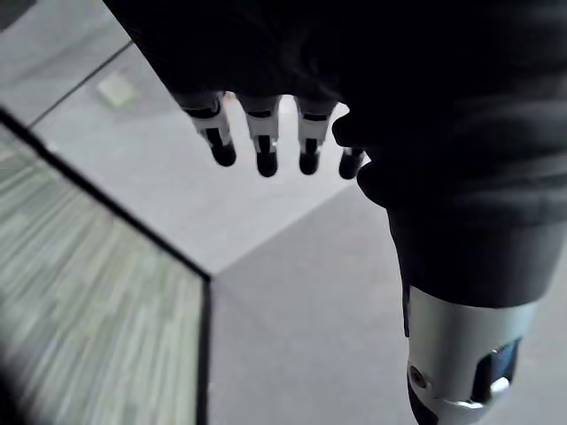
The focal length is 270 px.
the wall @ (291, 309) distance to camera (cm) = 89.4
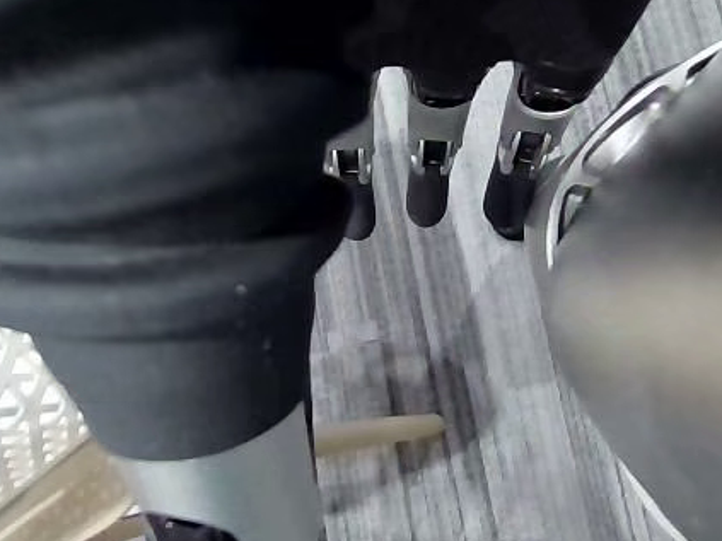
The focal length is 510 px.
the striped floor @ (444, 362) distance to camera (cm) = 60.0
